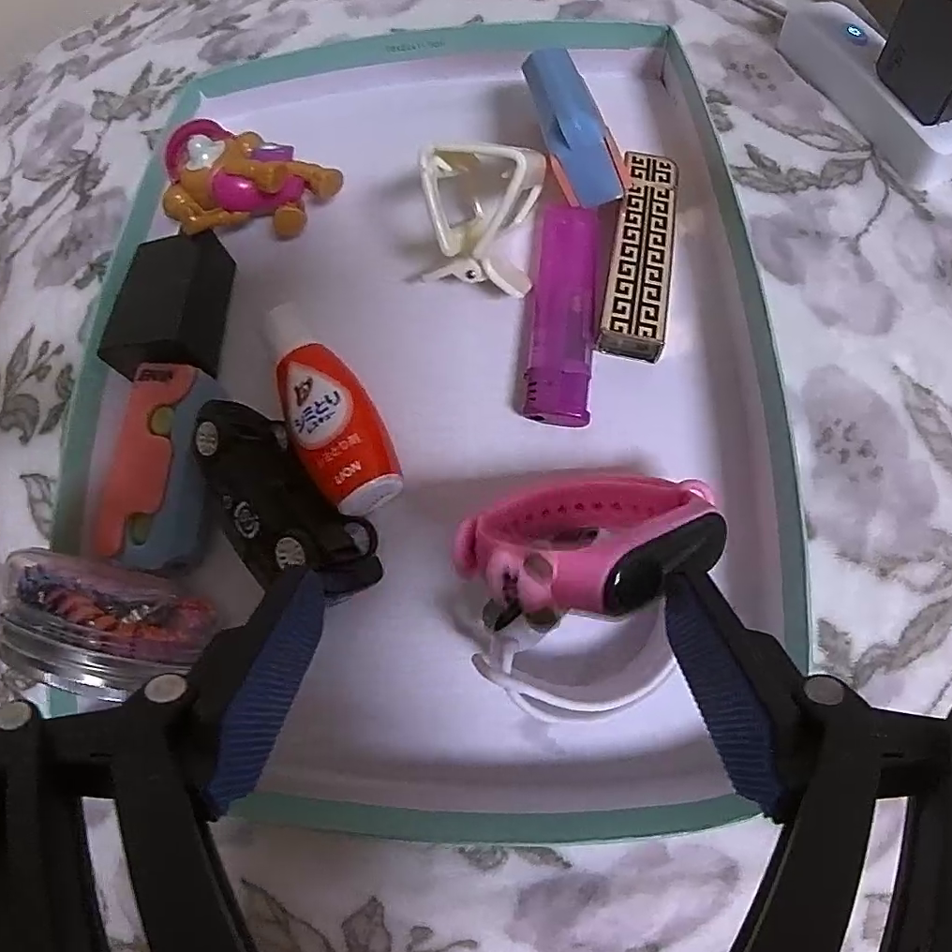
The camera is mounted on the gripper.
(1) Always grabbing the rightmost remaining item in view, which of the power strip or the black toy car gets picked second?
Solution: the black toy car
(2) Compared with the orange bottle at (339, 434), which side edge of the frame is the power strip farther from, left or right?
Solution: left
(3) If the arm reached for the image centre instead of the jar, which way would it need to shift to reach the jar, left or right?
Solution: left
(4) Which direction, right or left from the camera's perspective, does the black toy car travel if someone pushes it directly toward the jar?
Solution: left
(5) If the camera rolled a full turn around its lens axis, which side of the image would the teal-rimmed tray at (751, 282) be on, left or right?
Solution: right
